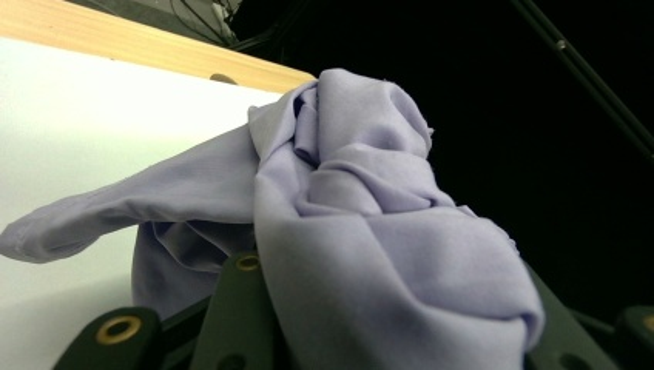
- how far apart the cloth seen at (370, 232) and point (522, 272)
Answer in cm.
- Approx. 3.0cm
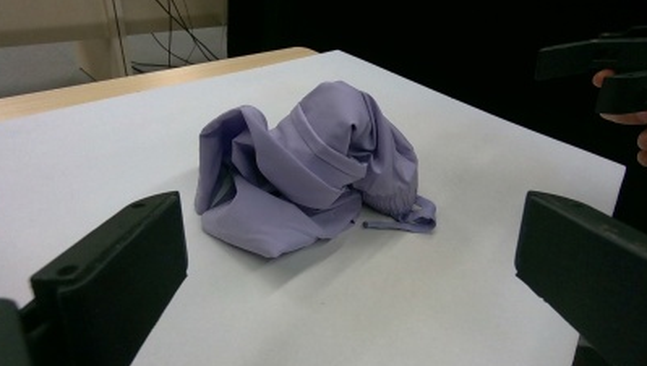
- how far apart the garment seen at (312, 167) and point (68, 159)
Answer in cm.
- Approx. 23.5cm
